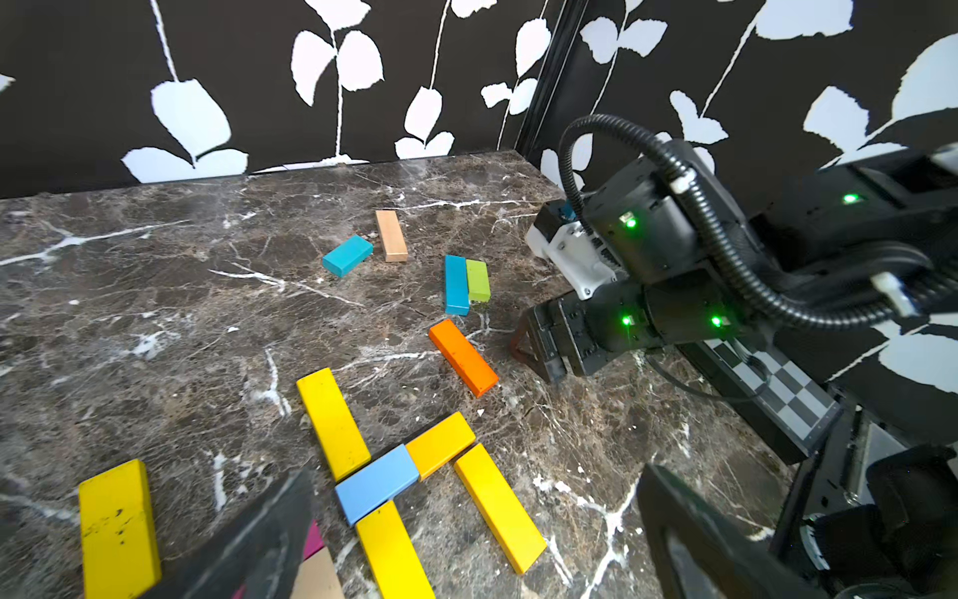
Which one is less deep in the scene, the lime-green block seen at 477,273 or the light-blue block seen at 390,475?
The light-blue block is closer to the camera.
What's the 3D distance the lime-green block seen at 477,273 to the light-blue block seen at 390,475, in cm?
I'd say 26.6cm.
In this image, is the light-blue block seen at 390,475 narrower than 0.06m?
Yes
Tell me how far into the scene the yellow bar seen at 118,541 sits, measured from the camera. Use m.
Roughly 0.210m.
